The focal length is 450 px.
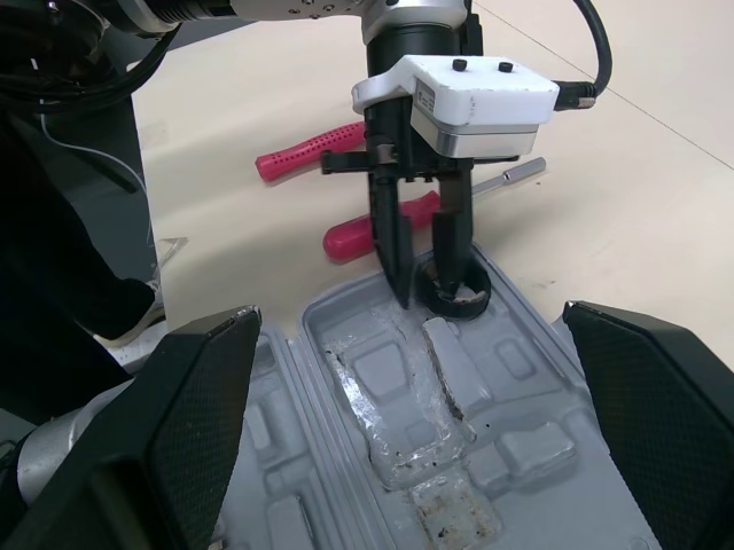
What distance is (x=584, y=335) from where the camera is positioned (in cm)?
9.4

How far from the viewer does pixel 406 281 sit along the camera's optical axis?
0.844 ft

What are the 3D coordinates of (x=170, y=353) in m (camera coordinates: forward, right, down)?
(0.070, -0.031, 0.012)

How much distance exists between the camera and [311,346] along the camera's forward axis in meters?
0.259

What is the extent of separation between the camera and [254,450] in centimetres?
23.1

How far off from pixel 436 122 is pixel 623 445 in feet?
0.418

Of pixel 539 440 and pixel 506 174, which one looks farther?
pixel 506 174

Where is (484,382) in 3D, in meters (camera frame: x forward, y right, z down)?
(0.233, 0.060, 0.056)

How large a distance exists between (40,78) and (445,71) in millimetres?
231

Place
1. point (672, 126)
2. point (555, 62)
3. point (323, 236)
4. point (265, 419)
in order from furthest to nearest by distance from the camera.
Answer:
point (555, 62)
point (672, 126)
point (323, 236)
point (265, 419)

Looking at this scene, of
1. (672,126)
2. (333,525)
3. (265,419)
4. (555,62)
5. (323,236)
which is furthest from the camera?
(555,62)

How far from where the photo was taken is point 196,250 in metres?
0.344

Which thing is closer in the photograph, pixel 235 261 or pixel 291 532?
pixel 291 532

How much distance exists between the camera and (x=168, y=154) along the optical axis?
43.4 cm

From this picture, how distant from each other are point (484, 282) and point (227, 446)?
0.208 m

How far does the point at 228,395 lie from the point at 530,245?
258 mm

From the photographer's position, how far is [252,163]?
40.1 centimetres

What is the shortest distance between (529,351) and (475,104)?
14.0cm

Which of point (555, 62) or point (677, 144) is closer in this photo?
point (677, 144)

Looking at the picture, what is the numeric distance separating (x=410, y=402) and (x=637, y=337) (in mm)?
173

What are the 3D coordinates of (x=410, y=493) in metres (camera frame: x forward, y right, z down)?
(0.207, 0.019, 0.101)

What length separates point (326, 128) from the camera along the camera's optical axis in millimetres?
417

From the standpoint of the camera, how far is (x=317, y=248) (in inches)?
12.80
